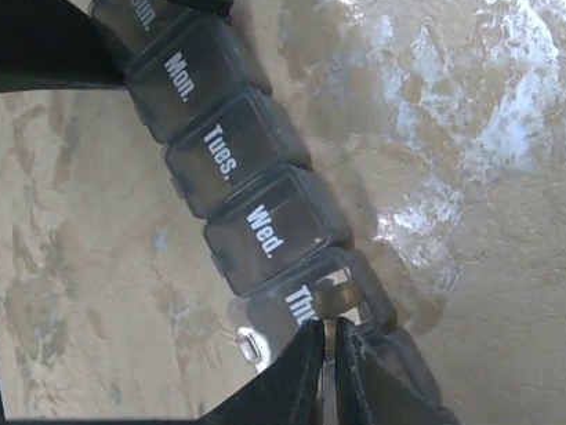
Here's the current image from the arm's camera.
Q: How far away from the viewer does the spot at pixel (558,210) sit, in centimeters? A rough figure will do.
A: 15 cm
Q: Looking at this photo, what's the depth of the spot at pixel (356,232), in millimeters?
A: 177 mm
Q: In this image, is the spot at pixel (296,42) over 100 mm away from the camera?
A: Yes
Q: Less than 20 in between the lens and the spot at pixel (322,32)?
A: Yes
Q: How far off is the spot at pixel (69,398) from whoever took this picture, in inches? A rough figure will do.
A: 9 in
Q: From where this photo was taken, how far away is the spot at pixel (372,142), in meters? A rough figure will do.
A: 0.17 m
